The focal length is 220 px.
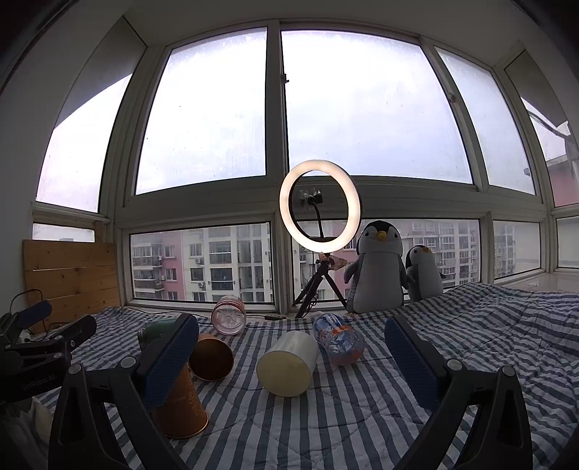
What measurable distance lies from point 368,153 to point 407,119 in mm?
293

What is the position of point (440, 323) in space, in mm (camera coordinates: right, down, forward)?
(365, 176, 432)

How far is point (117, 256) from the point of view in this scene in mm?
744

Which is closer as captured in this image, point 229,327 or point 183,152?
point 229,327

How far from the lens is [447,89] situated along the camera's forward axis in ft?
2.373

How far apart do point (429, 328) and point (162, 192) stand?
0.970 meters

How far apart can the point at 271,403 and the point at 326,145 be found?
81.1cm

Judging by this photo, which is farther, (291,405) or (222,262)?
(222,262)

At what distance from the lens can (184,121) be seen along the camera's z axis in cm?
76.3

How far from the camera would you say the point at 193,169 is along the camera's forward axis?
759 millimetres

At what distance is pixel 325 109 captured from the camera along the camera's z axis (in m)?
0.765

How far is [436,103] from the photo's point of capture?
750 mm

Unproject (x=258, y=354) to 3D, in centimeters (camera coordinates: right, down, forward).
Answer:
(-6.2, 20.1, 40.0)

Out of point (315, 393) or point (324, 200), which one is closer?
point (315, 393)

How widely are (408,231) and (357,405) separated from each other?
693 mm

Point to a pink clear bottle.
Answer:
(229, 315)

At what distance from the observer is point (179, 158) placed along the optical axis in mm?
763

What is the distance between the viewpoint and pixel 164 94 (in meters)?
0.770

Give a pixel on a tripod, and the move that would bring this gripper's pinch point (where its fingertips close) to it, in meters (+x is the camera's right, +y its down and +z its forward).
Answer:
(324, 267), offset (0.096, 0.011, 0.512)

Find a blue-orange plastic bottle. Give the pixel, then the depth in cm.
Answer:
(338,338), 33.2 cm

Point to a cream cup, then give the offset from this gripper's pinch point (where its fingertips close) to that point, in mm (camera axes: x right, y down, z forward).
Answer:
(288, 363), offset (-4, 106, 128)
